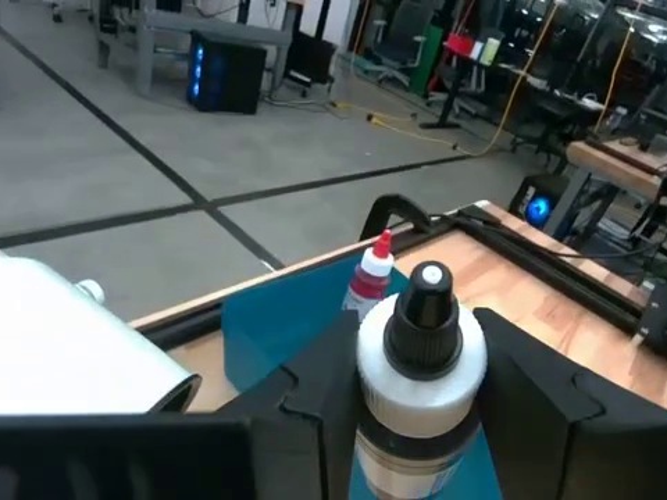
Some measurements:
Q1. Which of these is closer to the viewer: the surface at x=221, y=22 or the black-capped bottle located at x=417, y=364? Reply in plain English.
A1. Looking at the surface at x=221, y=22 and the black-capped bottle located at x=417, y=364, the camera sits closer to the black-capped bottle located at x=417, y=364.

Q2. From the surface at x=128, y=68, how far is the black-capped bottle located at x=417, y=364? Reply in plain English.
A2. Taking depth into account, the surface at x=128, y=68 and the black-capped bottle located at x=417, y=364 are 4.07 m apart.

Q3. Kindly provide the distance between the surface at x=513, y=124 and the surface at x=434, y=172. Reply in plain English.
A3. Measured point to point, the surface at x=513, y=124 and the surface at x=434, y=172 are 1.61 m apart.

